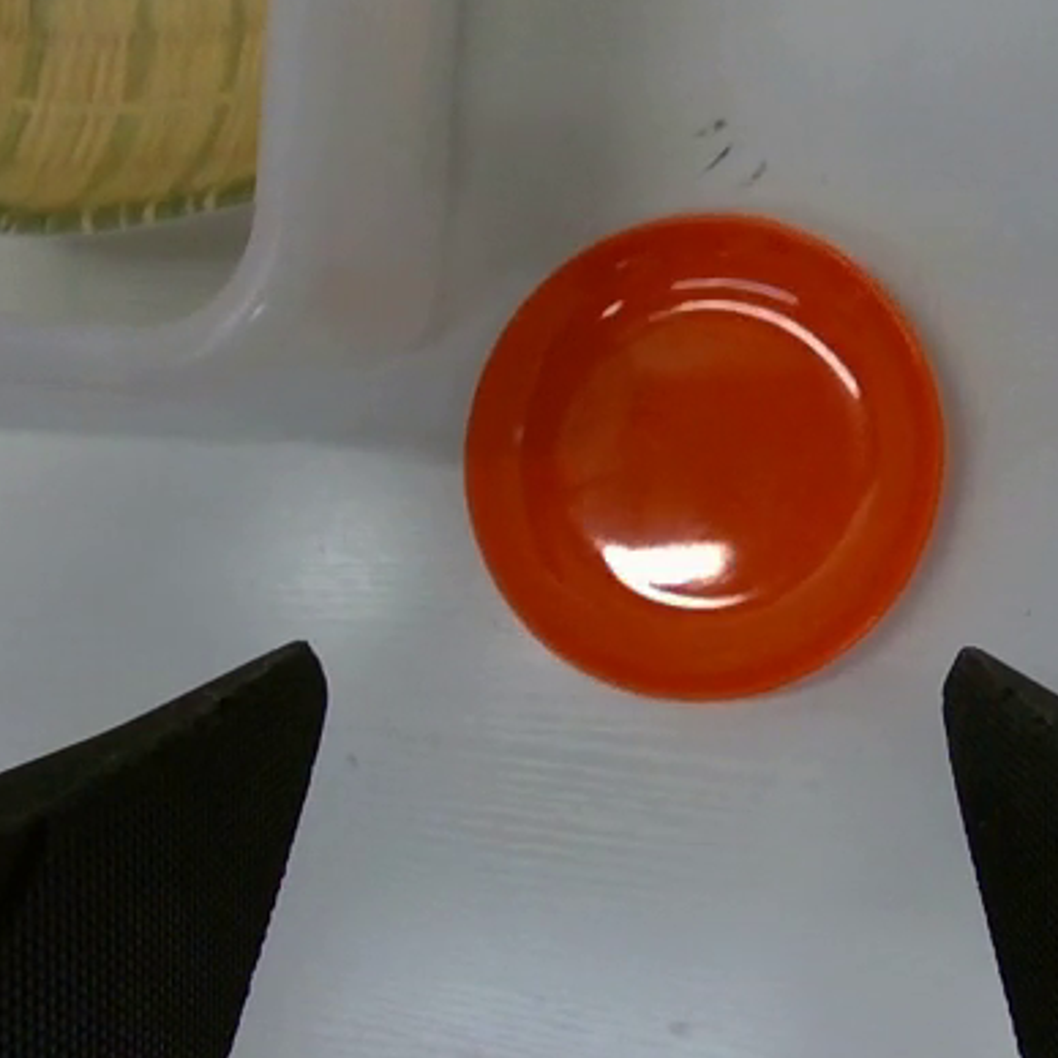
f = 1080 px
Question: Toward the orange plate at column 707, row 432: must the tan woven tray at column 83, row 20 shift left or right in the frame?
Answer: right

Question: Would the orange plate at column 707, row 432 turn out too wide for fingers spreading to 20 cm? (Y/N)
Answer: N

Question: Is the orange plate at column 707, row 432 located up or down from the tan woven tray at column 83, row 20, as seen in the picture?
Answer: down

